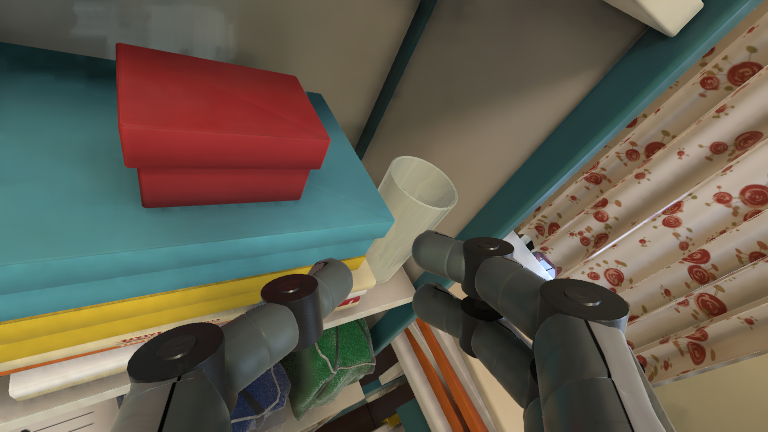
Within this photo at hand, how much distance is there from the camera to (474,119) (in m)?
0.334

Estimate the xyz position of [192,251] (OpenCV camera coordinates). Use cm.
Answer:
(-10.2, 1.9, 16.7)

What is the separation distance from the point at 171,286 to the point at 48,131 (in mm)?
106

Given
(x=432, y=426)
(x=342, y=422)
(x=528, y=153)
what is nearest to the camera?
(x=528, y=153)

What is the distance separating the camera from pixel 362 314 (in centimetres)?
37.4

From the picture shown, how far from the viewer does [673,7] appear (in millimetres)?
175

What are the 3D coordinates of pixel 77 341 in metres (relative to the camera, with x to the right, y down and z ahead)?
(-0.190, 0.078, 0.194)

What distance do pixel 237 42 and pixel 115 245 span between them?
26.2 cm

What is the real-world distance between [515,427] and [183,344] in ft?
1.758

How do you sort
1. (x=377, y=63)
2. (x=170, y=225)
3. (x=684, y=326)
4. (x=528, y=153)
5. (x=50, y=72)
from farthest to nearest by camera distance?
1. (x=684, y=326)
2. (x=377, y=63)
3. (x=528, y=153)
4. (x=50, y=72)
5. (x=170, y=225)

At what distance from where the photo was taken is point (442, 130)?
0.371 m

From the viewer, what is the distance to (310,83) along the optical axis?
1.294 ft

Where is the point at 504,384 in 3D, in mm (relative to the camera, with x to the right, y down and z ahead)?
(34, 48, 90)

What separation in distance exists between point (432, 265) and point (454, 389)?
0.495 meters

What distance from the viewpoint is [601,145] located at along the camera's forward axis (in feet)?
0.815

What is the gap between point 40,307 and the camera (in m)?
0.156

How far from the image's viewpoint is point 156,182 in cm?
15.6

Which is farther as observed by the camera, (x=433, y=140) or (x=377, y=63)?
(x=377, y=63)

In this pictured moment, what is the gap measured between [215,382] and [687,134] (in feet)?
3.055

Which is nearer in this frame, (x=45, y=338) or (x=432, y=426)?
(x=45, y=338)

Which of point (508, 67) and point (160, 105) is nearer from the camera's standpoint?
point (160, 105)

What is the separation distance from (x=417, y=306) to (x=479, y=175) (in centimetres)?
24.3

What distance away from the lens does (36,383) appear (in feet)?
0.648
